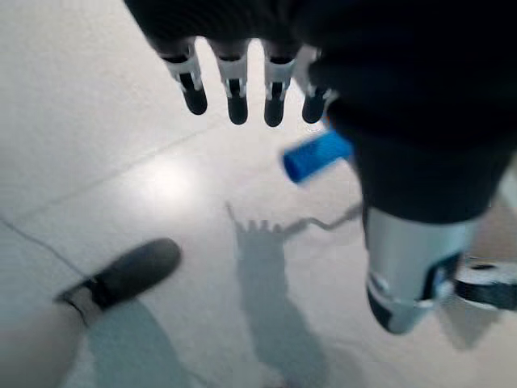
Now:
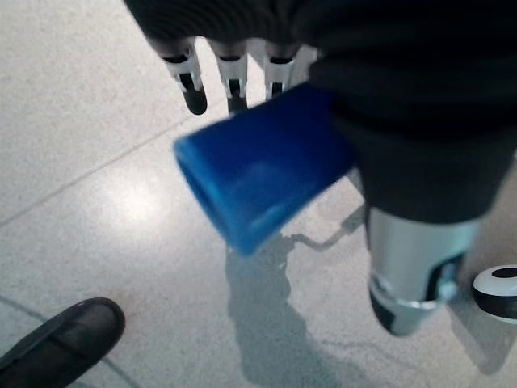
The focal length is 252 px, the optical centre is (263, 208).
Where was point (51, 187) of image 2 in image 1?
[140, 156]
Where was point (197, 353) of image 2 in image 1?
[231, 289]
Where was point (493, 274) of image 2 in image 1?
[473, 268]
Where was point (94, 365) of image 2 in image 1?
[160, 284]
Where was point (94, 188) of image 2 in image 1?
[169, 160]
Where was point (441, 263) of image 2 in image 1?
on the gripper
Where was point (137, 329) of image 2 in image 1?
[192, 265]
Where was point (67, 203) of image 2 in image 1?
[150, 169]
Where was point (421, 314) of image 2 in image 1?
on the gripper
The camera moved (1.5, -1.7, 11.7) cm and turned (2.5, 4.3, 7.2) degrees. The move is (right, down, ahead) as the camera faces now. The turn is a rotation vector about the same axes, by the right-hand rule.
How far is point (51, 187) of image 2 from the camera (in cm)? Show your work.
In image 1: (140, 156)
Lens distortion: small
Corrected for the turn = (140, 156) rotated by (-2.5, -4.3, -7.2) degrees = (111, 183)
Parallax in x = 111 − 51 = 60 px
Pixels from centre = 111 − 263 = -152 px
Depth = (focal length × move right − pixels from centre × move ahead) / parallax = (252 × 1.5 − (-152) × 11.7) / 60 = (378 − (-1778.4)) / 60 = 2156.4 / 60 = 35.9 cm
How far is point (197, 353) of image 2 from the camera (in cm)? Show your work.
In image 1: (231, 289)
Lens distortion: small
Corrected for the turn = (231, 289) rotated by (-2.5, -4.3, -7.2) degrees = (222, 307)
Parallax in y = 307 − 353 = -46 px
Pixels from centre = 307 − 208 = 99 px
Depth = (focal length × move down − pixels from centre × move ahead) / parallax = (252 × (-1.7) − 99 × 11.7) / (-46) = (-428.4 − 1158.3) / (-46) = -1586.7 / (-46) = 34.5 cm
